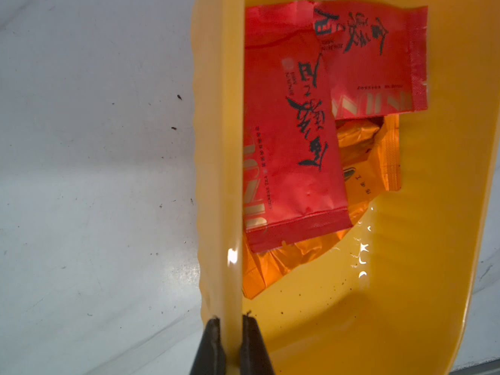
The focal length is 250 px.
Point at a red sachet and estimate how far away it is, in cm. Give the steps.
Pixel: (305, 168)
Edges: (262, 6), (300, 240)
Size in pixels = √((300 − 262)² + (240 − 6)²) = 237 px
True size ≈ 13.0 cm
Depth = focal length × true size / size in pixels = 250 × 13.0 / 237 = 13.7 cm
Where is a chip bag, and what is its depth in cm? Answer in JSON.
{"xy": [368, 143], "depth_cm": 17.6}
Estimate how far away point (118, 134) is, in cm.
18.1
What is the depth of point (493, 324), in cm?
28.0
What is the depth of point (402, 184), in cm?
19.1
